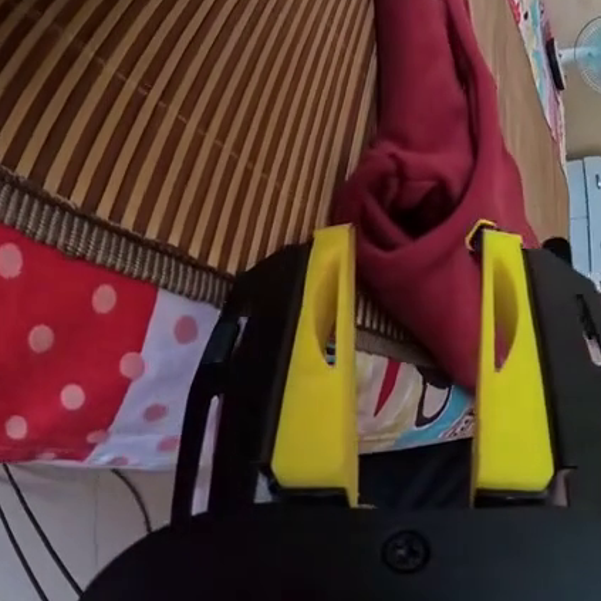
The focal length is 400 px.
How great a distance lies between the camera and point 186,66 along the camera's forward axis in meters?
0.143

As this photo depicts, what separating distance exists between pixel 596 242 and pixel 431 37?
8.564 feet

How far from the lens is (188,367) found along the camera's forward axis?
16.0 cm

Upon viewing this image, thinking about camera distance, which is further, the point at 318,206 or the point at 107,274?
the point at 318,206

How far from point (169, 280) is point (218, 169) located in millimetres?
49

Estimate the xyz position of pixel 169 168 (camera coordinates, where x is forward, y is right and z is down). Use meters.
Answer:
(0.142, -0.050, -0.046)

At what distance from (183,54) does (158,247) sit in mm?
76

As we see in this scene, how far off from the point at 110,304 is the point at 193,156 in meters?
0.063

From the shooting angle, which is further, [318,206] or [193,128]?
[318,206]

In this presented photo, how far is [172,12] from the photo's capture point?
133 mm

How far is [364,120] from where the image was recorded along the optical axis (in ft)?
0.793

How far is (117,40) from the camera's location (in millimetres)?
119

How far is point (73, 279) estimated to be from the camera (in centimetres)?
12.3

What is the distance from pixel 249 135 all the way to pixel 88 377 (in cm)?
11.6

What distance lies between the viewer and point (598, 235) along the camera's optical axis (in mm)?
2095

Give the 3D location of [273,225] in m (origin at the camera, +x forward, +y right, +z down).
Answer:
(0.184, -0.013, -0.034)

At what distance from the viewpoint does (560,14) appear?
52.40 inches

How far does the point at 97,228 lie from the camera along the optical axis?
0.124 metres

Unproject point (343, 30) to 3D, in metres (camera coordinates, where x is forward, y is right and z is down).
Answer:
(0.217, 0.018, -0.169)

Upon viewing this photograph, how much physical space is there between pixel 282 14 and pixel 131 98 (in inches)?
4.06
